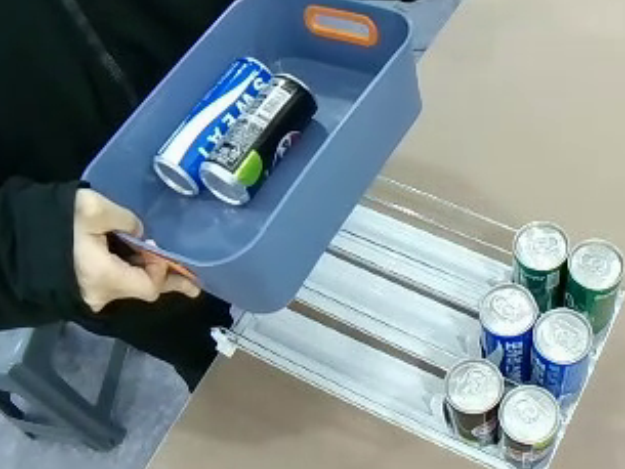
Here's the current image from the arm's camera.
(1) Distance, the point at (201, 19) to the point at (263, 119)? (Unit: metres)
Solution: 0.170
(2) Give me the depth of the point at (148, 295). (Unit: metres)
Solution: 0.584
(3) Distance of the point at (70, 113) from the lens? (Unit: metres)
Solution: 0.649
(4) how far away is the point at (511, 103) from the camera in this shot
(Unit: metres)
Solution: 0.909
(5) If I drew a straight line from the point at (148, 295) to the point at (316, 379), how long would it be? (Unit: metres)
Solution: 0.252
(6) From this vantage point, how far off is the point at (316, 379)? (Unit: metres)
Solution: 0.769
(7) Give the depth of the point at (189, 56) relative to the camera. (Unit: metres)
Solution: 0.651
(8) Range to the point at (263, 119)? (Unit: metres)
Solution: 0.623
